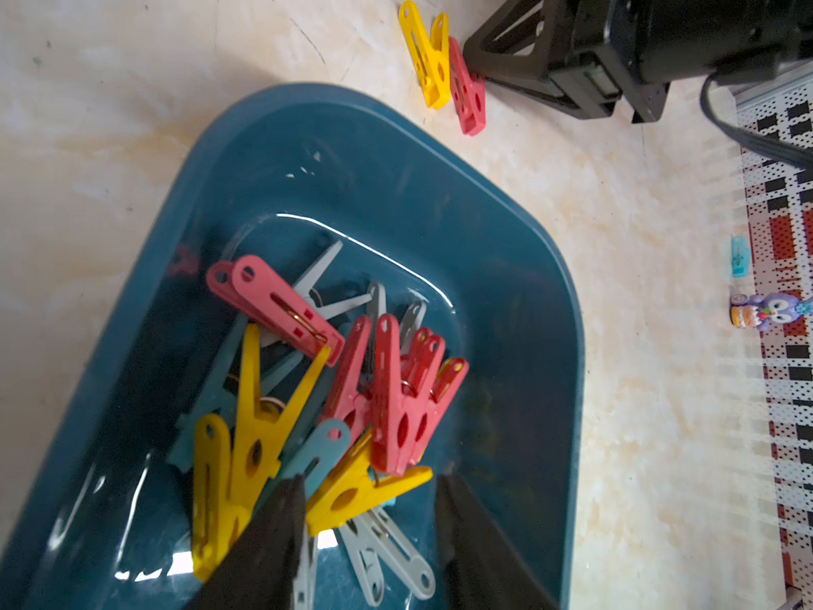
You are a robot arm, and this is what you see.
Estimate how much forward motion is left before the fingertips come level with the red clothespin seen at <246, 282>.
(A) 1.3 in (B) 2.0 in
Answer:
(A)
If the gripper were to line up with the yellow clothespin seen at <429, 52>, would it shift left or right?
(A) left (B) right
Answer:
(B)
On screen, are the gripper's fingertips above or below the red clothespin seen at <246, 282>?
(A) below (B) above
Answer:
(A)
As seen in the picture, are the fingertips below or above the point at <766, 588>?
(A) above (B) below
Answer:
(A)
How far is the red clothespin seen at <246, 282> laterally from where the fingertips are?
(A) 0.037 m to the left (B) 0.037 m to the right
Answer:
(A)
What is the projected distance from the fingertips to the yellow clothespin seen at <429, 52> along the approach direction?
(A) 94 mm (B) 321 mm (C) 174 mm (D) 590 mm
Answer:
(C)
